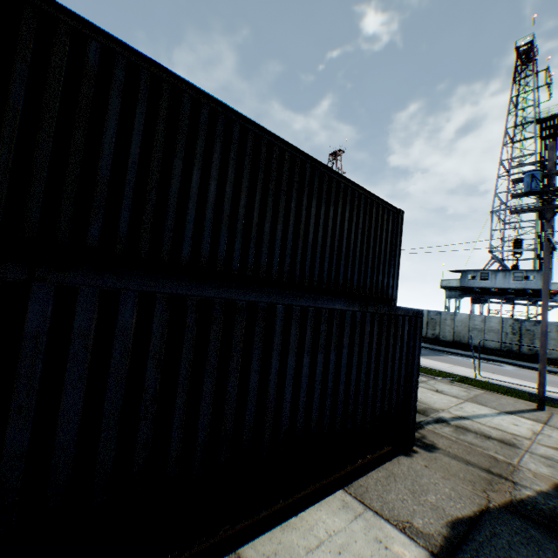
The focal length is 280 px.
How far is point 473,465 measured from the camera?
18.4ft

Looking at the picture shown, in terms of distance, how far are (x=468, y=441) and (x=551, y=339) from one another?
22400 mm

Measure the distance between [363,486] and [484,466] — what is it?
2.96m

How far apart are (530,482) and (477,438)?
5.50 ft

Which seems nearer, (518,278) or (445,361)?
(445,361)

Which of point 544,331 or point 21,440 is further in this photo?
point 544,331

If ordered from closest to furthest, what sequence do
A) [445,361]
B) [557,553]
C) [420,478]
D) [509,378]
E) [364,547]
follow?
[364,547]
[557,553]
[420,478]
[509,378]
[445,361]

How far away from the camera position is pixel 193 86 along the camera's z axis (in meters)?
4.30

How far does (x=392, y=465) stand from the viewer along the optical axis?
5.30 meters

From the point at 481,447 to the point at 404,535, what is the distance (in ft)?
13.6

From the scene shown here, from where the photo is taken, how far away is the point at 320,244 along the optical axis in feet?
20.6

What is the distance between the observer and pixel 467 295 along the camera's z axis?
100 feet

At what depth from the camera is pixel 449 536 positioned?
12.2 ft

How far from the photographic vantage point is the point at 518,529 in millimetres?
3984

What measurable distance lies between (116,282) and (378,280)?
6.92m

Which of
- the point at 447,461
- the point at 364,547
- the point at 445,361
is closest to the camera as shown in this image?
the point at 364,547

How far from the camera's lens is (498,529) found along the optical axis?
394 cm

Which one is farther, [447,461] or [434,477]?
[447,461]

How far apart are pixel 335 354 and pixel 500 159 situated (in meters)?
40.3

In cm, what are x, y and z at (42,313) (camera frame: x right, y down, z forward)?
(-178, 26, 210)

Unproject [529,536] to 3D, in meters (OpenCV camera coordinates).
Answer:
(3.48, 3.58, 3.88)

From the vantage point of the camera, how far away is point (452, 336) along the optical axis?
87.9 feet

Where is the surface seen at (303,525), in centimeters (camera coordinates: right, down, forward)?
(32, 322, 364)
